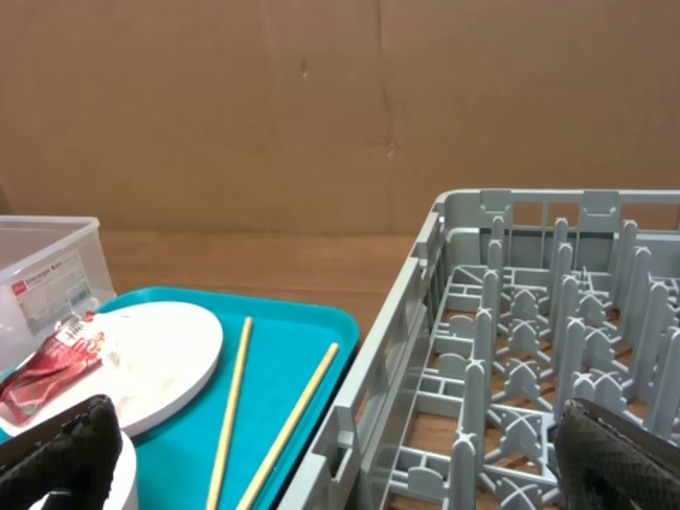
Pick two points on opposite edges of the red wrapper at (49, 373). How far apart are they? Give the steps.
Actual size ≈ 9.4 cm
Opposite edges: (12, 410), (94, 330)
Apparent size = √((94 - 12)² + (410 - 330)²) = 115 px
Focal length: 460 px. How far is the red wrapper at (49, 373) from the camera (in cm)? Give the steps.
Distance = focal length · actual size / apparent size = 460 · 9.4 / 115 = 37.6 cm
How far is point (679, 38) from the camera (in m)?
0.447
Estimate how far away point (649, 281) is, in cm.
35.6
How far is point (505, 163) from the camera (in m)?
0.549
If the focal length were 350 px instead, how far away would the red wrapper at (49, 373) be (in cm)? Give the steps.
Distance = focal length · actual size / apparent size = 350 · 9.4 / 115 = 28.6 cm
